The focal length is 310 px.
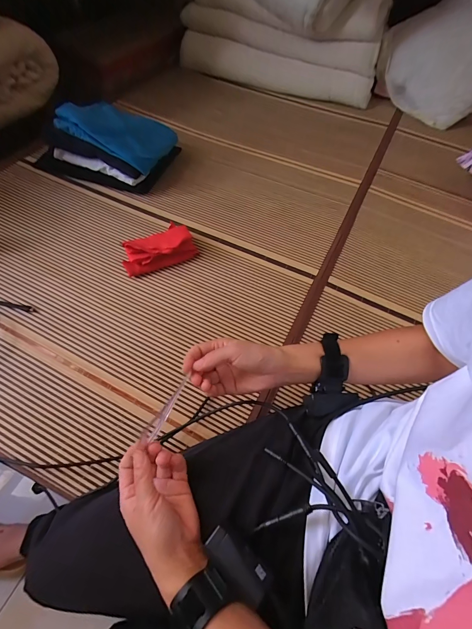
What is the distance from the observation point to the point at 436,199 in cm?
86.7

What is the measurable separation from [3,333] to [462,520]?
693 mm

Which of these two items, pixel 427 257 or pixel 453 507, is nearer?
pixel 453 507

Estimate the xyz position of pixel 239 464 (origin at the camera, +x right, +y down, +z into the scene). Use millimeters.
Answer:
(4, 188, 392)

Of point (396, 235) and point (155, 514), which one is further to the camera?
point (396, 235)

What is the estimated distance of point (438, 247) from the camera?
0.768m

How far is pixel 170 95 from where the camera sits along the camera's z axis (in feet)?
3.873

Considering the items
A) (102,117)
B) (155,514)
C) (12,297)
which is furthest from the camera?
(102,117)

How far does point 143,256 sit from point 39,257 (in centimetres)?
25.9

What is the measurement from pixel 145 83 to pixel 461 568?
1489 millimetres

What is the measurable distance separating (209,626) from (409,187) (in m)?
1.011

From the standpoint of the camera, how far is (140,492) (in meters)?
0.332

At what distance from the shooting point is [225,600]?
0.292 meters

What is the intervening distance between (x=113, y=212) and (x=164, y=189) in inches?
6.00

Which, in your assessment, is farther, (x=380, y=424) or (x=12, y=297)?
(x=12, y=297)

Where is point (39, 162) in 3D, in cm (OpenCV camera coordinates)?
(-52.8, -40.9, 84.1)

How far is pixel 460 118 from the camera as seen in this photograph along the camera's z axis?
41.11 inches

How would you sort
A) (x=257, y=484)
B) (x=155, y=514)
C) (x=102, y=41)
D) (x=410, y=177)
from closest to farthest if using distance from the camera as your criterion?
(x=155, y=514) → (x=257, y=484) → (x=410, y=177) → (x=102, y=41)

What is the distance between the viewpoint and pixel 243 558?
0.985 ft

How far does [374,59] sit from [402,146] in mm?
352

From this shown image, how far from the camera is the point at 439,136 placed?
1053 mm

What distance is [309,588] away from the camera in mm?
311

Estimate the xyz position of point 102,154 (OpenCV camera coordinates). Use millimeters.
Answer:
(-340, -406, 794)
